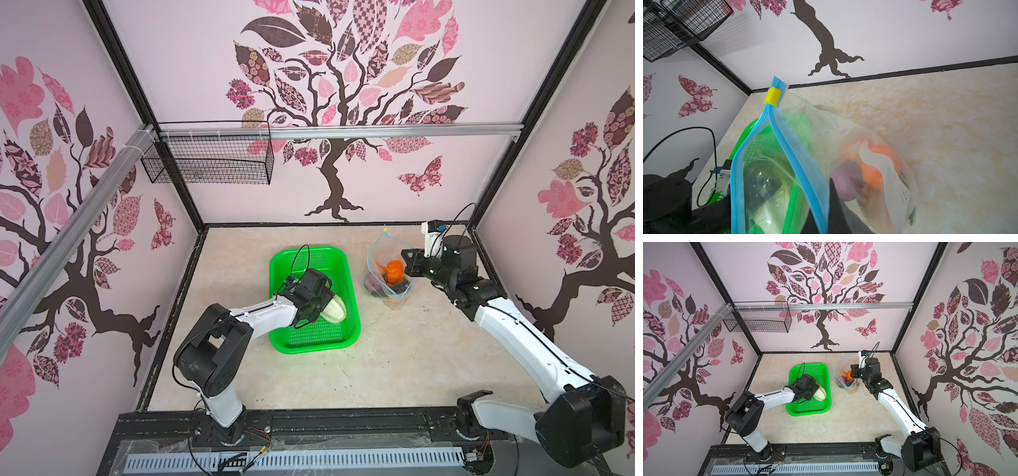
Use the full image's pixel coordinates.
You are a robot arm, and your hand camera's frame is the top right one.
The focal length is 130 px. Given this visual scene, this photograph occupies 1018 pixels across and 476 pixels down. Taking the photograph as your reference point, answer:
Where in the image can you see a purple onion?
(843, 182)

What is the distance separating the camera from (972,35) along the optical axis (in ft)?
1.13

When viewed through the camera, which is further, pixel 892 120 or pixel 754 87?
pixel 754 87

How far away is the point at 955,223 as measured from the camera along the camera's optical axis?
0.23 m

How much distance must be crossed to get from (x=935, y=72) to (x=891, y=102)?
15.7cm

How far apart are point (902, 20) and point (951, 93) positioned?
224 millimetres

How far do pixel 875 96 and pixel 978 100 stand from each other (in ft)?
0.76

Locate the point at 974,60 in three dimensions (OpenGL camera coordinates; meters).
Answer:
(0.434, 0.138, -0.381)

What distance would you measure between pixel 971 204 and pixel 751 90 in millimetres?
960

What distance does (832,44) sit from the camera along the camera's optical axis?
1.537ft

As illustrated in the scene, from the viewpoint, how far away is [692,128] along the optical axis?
607 mm

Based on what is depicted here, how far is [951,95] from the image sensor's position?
0.34 meters

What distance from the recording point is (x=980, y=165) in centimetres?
25.1

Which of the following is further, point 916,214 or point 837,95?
point 837,95

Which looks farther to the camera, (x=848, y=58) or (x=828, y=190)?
(x=848, y=58)

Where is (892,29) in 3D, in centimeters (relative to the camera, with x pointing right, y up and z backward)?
(19.8, 22.6, -38.6)

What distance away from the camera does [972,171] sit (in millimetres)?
250

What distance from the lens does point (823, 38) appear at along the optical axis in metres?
0.46
